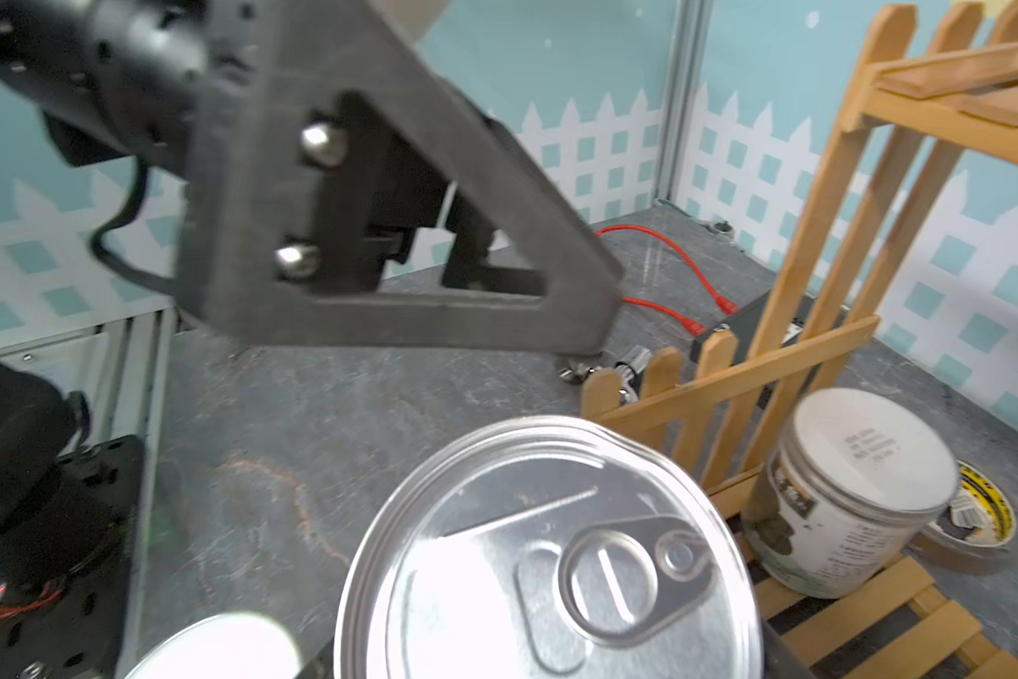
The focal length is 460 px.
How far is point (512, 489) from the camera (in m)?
0.091
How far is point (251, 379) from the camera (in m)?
0.473
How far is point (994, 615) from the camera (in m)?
0.316
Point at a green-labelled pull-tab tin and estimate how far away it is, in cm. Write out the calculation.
Position in the image: (550, 619)
Edge pixels: (336, 618), (759, 618)
Apparent span = 759 - 336 = 423 px
True span: about 7.2 cm
Distance from the camera = focal length * true span / apparent span = 460 * 7.2 / 423 = 7.8 cm
